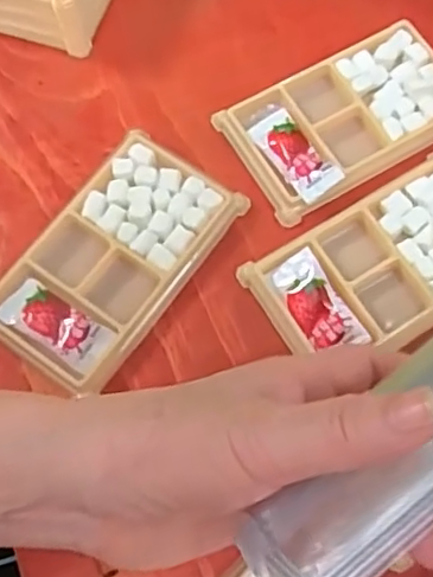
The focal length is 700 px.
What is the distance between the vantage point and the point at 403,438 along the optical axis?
20.9 cm

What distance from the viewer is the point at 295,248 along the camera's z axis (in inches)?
14.34

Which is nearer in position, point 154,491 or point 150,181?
point 154,491

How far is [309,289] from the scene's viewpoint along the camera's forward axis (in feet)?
1.17

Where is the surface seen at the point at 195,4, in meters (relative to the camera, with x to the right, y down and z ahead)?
(-0.013, -0.178, 0.429)

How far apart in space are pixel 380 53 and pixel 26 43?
21.2cm

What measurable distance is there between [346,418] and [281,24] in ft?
0.96

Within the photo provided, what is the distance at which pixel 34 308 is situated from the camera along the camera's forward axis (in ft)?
1.17

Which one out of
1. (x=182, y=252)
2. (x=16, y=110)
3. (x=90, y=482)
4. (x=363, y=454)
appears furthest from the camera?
(x=16, y=110)

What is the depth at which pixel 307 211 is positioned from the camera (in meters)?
0.38

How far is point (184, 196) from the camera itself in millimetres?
372

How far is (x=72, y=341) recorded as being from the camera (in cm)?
35.0

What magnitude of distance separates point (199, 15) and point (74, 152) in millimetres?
119

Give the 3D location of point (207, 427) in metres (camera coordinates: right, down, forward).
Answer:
(-0.003, 0.044, 0.227)

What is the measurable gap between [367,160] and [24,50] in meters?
0.22

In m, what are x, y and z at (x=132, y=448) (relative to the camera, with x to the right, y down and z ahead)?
(-0.027, 0.052, 0.233)

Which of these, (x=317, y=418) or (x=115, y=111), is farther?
(x=115, y=111)

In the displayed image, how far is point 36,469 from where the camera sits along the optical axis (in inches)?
9.55

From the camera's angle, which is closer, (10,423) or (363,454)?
(363,454)

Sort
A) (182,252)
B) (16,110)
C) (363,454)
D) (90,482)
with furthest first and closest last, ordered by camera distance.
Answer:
(16,110) → (182,252) → (90,482) → (363,454)

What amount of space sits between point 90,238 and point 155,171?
51 millimetres

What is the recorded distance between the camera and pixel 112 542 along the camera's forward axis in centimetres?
25.1

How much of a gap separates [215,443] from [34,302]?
0.545ft
